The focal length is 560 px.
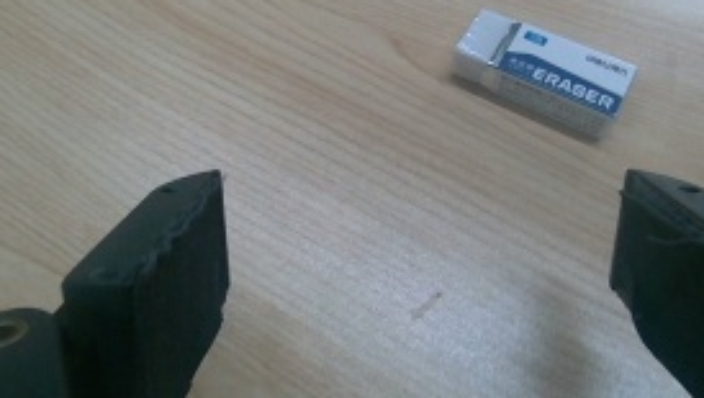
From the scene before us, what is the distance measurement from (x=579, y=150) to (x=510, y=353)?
5.4 centimetres

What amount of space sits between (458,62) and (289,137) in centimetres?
4.9

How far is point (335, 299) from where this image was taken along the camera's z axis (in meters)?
0.127

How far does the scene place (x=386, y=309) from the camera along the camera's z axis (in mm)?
125

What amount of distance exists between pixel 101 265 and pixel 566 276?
0.097 metres

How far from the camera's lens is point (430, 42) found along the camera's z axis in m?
0.156

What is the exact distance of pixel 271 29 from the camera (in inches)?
6.40

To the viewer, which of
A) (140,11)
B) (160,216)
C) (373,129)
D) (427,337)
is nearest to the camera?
(160,216)

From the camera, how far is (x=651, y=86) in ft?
0.474

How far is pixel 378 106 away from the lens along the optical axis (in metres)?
0.148

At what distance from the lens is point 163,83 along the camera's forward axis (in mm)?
157

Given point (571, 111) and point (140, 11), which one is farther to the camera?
point (140, 11)

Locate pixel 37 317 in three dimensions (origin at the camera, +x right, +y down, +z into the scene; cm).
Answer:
(-3.6, 1.4, 6.6)

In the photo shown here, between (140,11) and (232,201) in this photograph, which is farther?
(140,11)

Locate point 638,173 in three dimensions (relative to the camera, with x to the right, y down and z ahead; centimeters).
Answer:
(4.7, -0.4, 8.9)

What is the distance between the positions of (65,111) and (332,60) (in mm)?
75

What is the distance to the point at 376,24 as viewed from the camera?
0.528 ft

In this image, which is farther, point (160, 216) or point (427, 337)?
point (427, 337)

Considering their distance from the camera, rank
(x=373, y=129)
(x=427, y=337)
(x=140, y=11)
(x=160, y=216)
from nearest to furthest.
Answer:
(x=160, y=216) → (x=427, y=337) → (x=373, y=129) → (x=140, y=11)

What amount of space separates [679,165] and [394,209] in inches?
2.81

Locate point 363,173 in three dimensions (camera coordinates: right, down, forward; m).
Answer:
(0.003, -0.007, 0.140)

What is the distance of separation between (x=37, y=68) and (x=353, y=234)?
0.107 meters

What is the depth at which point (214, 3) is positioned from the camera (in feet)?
0.554
